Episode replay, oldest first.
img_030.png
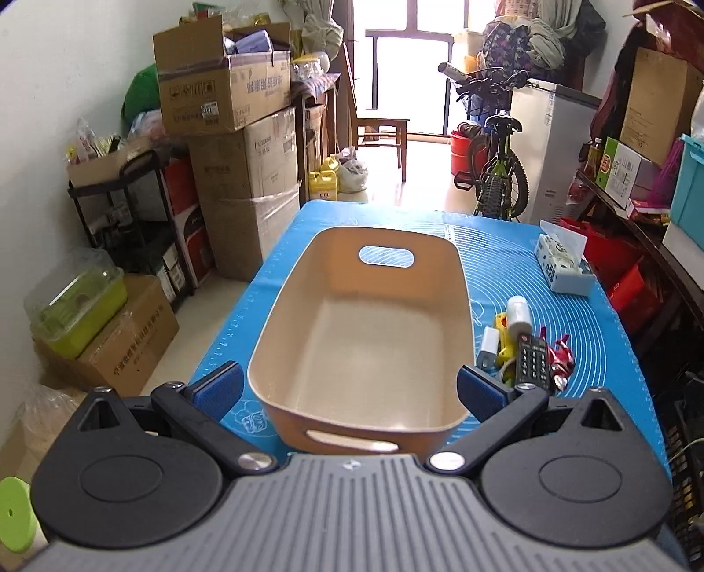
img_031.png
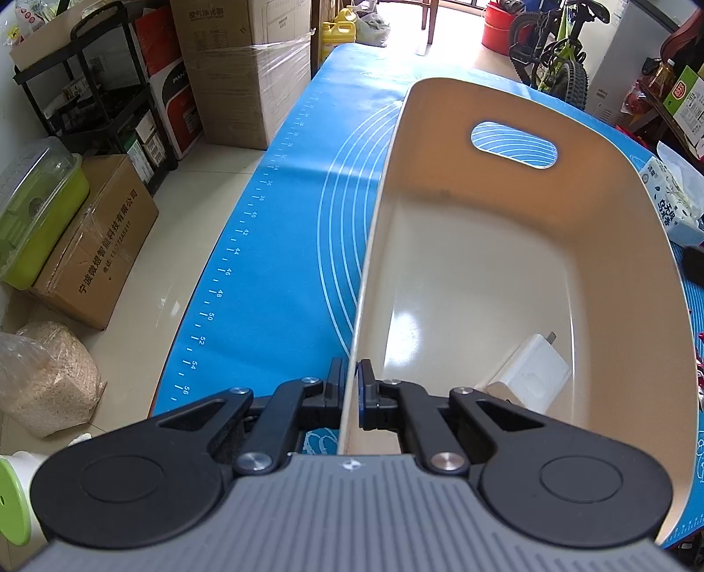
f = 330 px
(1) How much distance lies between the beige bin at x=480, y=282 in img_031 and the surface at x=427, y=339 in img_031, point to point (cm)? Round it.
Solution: roughly 7 cm
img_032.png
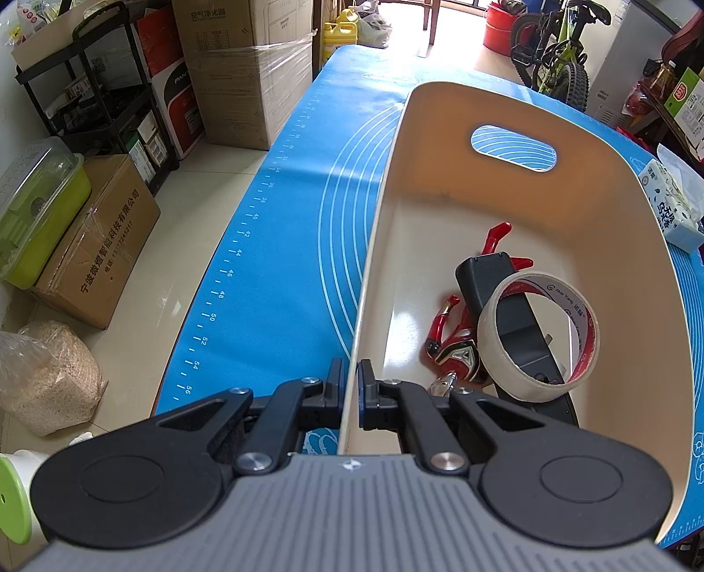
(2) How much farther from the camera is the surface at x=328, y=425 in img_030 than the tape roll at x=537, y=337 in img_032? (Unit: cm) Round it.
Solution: 5 cm
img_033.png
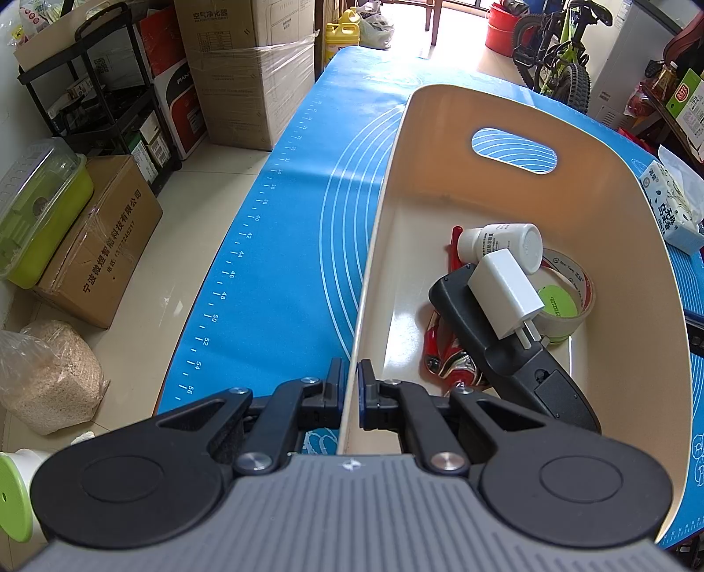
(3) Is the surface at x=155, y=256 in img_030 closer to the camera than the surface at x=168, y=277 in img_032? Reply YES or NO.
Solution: NO
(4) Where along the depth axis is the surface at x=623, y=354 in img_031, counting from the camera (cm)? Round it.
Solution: roughly 18 cm
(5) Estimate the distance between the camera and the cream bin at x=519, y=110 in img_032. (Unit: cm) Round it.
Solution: roughly 21 cm
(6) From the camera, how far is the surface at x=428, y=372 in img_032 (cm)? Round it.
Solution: roughly 22 cm
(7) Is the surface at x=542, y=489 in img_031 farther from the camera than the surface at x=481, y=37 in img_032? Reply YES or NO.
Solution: NO
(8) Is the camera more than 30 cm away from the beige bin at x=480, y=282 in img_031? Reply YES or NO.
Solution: NO
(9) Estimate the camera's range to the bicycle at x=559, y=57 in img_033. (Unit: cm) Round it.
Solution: roughly 64 cm
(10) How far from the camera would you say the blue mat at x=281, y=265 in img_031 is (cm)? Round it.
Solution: roughly 26 cm
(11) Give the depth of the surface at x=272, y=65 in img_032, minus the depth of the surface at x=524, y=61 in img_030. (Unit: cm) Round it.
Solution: -76 cm
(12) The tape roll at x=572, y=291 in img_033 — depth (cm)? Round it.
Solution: roughly 25 cm
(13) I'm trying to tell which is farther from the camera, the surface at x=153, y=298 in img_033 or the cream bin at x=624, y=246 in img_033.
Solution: the surface at x=153, y=298 in img_033
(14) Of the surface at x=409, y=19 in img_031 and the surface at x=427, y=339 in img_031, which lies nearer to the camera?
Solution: the surface at x=427, y=339 in img_031
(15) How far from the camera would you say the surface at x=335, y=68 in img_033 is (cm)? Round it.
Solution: roughly 42 cm
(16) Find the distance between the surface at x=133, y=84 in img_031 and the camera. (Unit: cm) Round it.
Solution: roughly 63 cm
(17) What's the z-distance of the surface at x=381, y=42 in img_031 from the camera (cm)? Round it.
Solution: roughly 134 cm
